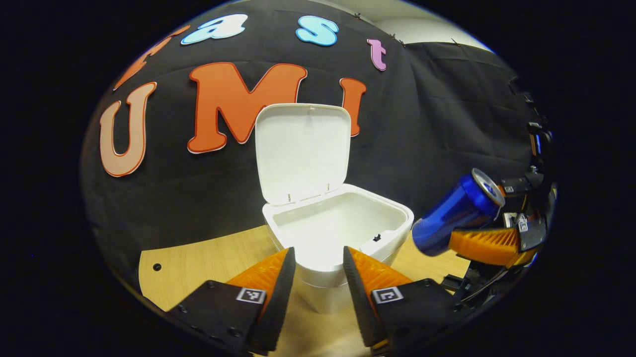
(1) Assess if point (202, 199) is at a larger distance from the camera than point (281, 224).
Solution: Yes.
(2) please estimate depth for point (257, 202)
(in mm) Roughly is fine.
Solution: 575 millimeters.
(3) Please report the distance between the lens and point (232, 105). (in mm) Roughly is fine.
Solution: 360 millimeters.
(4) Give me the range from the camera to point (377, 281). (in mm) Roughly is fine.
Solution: 78 millimeters.
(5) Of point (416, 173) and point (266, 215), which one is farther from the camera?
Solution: Point (416, 173).
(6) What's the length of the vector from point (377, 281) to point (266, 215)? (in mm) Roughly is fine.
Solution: 213 millimeters.
